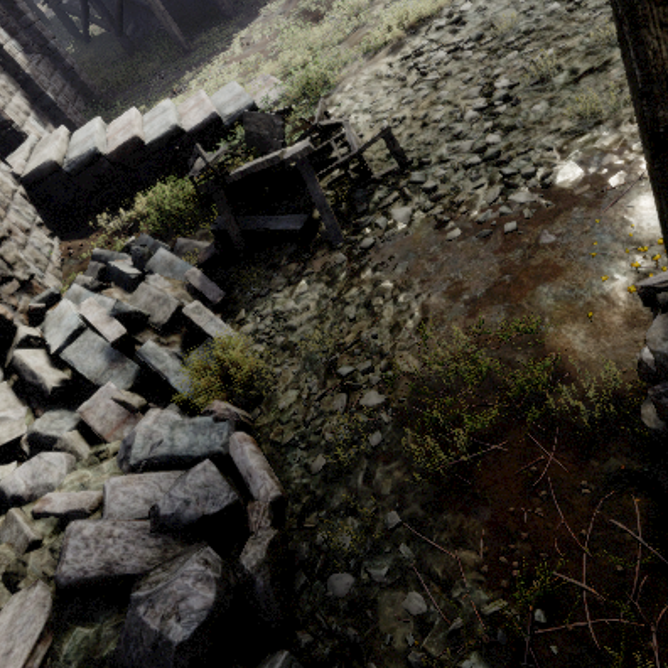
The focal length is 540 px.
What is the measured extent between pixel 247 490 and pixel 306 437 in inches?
24.6

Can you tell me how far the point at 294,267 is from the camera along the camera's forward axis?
6.21 m

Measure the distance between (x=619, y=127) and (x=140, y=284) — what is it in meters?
5.52

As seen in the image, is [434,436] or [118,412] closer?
[434,436]

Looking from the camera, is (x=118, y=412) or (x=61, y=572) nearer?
(x=61, y=572)

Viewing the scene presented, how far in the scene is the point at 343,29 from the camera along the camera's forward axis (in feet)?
35.9

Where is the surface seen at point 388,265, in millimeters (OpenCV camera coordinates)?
(544, -708, 5384)

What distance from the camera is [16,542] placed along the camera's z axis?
4351mm

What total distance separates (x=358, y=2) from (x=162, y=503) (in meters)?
11.2

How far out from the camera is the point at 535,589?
10.1 feet

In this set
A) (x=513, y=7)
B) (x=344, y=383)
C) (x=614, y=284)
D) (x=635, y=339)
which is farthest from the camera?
(x=513, y=7)

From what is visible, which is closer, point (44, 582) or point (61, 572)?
point (61, 572)

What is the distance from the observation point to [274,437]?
188 inches

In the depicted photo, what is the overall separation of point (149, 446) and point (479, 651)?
297 centimetres

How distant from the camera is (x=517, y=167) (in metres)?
5.30

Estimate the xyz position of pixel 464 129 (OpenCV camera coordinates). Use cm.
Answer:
(155, -245, 618)

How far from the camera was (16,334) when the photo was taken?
21.1ft

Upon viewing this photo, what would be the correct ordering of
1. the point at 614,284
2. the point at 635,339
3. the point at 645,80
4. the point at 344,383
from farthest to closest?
the point at 344,383, the point at 614,284, the point at 635,339, the point at 645,80

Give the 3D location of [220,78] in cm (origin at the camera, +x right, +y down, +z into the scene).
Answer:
(-328, -737, 1453)

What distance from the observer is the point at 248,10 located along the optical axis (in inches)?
723

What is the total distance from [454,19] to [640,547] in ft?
26.1

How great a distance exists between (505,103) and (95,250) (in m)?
6.63

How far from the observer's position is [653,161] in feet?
5.37
